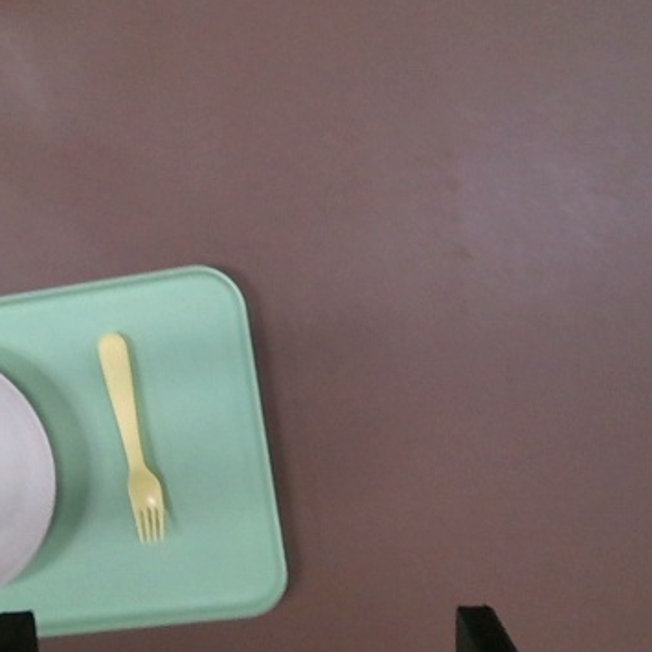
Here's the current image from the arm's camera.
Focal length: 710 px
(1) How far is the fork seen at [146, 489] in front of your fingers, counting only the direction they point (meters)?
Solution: About 0.367 meters, forward only.
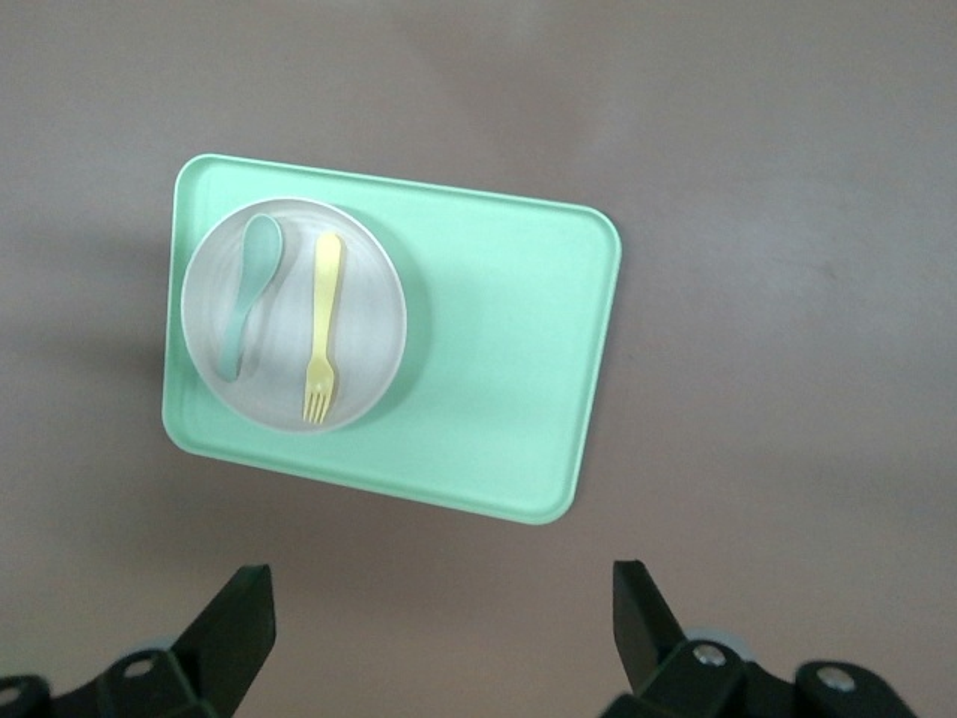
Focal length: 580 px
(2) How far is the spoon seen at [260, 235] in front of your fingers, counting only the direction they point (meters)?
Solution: About 0.334 meters, forward only.
